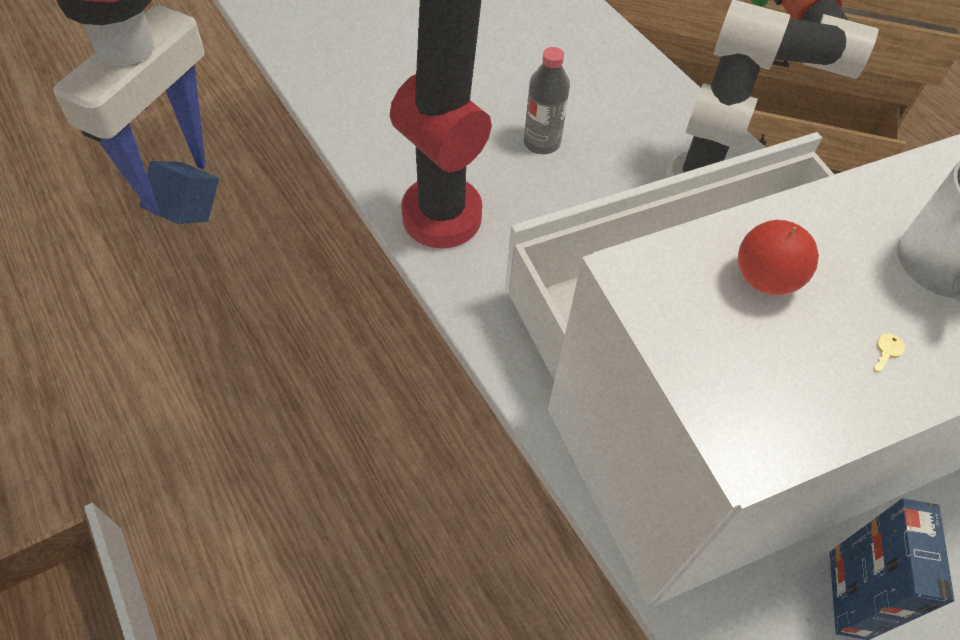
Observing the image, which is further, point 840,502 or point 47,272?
point 47,272

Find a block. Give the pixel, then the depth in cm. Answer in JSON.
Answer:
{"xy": [181, 191], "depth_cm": 75.8}

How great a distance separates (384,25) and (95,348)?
107.0cm

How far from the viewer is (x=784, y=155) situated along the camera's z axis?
42.00 inches

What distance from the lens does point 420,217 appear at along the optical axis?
3.673 feet

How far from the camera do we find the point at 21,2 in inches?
101.60

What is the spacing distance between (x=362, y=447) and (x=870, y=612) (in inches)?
46.33

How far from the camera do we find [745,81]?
3.427 ft

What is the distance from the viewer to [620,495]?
842 mm

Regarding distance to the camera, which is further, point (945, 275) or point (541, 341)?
point (541, 341)

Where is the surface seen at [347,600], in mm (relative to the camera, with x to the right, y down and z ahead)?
(-267, 565, 1588)

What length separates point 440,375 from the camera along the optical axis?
73.76 inches

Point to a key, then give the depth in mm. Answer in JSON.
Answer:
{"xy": [888, 349], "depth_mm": 685}

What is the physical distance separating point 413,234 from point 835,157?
1587mm

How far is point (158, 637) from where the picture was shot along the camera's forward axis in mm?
1539

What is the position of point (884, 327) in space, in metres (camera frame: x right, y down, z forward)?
(0.360, 0.007, 0.702)

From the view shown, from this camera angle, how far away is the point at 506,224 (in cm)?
116.3

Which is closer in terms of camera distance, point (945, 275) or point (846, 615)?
point (945, 275)

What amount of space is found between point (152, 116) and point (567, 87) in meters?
1.614
